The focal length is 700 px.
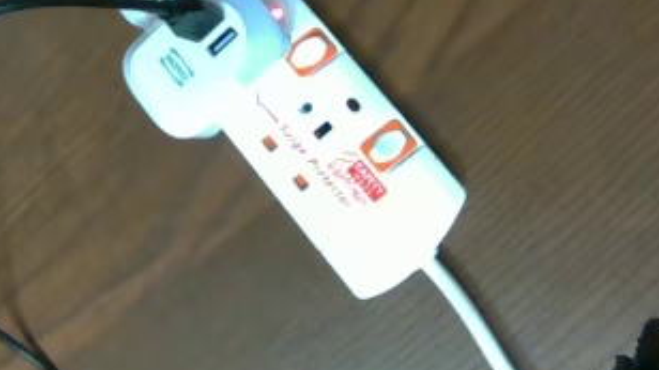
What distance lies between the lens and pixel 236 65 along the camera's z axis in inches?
11.01

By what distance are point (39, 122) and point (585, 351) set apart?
289 mm

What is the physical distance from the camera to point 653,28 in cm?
31.1

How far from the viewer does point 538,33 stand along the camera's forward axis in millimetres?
319

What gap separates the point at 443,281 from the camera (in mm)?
314

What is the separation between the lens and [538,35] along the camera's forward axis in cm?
31.9

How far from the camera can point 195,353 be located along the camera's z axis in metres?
0.35

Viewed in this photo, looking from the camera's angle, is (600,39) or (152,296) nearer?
(600,39)

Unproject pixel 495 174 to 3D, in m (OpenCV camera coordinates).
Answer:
(0.074, -0.005, 0.323)

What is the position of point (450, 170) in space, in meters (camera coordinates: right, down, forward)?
(0.054, -0.007, 0.325)

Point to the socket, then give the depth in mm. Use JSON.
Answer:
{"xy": [296, 120], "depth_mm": 309}

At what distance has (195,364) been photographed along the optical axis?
346mm

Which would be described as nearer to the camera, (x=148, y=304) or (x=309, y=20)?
(x=309, y=20)

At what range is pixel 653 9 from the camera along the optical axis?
311 mm

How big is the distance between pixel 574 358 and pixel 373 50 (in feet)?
0.54

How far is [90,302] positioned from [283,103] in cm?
15.0

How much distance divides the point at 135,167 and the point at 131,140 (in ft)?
0.05

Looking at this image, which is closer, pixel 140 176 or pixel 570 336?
pixel 570 336
